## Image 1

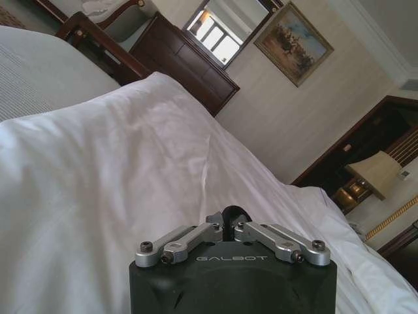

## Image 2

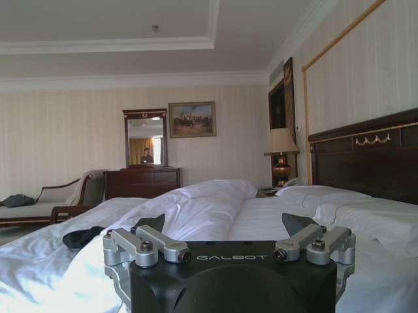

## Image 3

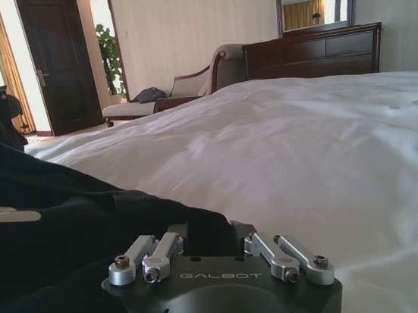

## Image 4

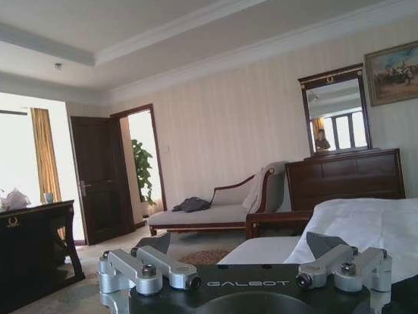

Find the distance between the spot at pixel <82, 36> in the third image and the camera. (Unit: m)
4.64
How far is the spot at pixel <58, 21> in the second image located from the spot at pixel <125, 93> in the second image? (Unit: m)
1.59
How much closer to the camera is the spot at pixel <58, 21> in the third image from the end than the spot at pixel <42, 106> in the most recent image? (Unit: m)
1.88
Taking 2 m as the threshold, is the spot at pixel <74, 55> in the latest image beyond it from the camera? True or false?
True
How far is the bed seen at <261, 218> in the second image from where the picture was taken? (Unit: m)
1.65
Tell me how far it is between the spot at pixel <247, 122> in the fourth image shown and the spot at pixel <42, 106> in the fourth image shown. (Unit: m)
3.17
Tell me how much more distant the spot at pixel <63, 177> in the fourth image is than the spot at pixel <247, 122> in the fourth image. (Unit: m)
0.65
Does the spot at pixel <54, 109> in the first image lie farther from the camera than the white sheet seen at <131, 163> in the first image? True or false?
True
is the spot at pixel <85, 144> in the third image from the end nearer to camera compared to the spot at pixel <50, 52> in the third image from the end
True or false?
False
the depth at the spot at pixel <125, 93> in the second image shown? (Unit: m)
4.37
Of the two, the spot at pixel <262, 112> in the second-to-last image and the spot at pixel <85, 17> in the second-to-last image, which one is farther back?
spot at pixel <85, 17> in the second-to-last image
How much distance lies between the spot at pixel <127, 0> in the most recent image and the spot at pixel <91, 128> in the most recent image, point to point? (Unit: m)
2.46
